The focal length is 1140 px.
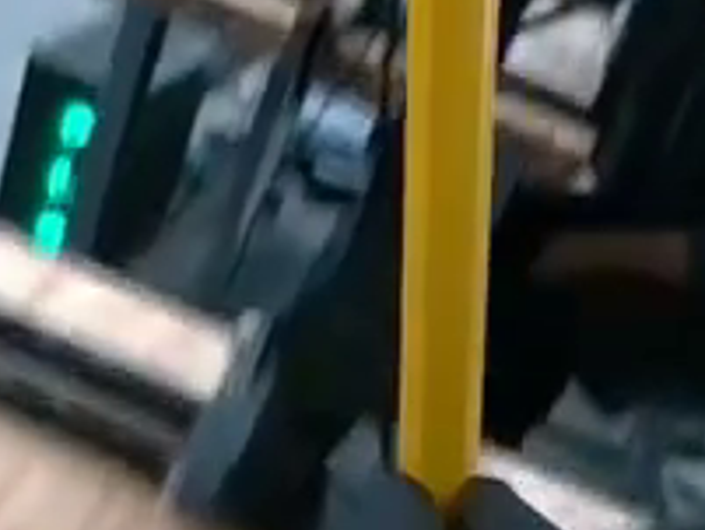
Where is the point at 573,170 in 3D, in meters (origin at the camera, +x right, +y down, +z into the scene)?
(0.320, -0.135, 1.657)

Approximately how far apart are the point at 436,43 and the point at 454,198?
0.042 feet

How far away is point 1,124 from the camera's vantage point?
10.184 ft

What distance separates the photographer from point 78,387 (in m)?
0.72

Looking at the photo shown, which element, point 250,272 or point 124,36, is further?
point 250,272

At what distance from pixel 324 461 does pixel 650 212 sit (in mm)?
1272

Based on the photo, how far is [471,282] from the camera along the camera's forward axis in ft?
0.33

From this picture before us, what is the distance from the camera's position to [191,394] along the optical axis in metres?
0.74

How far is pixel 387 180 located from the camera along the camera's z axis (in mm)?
601

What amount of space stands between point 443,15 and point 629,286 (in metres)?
1.80

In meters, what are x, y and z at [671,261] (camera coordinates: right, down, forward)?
(0.494, -0.003, 1.762)

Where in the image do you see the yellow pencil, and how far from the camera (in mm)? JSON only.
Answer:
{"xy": [454, 50], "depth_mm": 95}

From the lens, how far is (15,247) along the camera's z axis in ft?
2.77

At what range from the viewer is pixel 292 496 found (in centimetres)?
67.1

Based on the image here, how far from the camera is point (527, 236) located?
184.5 cm

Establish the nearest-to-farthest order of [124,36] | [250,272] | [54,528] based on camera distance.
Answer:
[54,528], [124,36], [250,272]

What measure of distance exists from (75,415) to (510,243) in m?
1.24

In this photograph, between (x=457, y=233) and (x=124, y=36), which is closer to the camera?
(x=457, y=233)
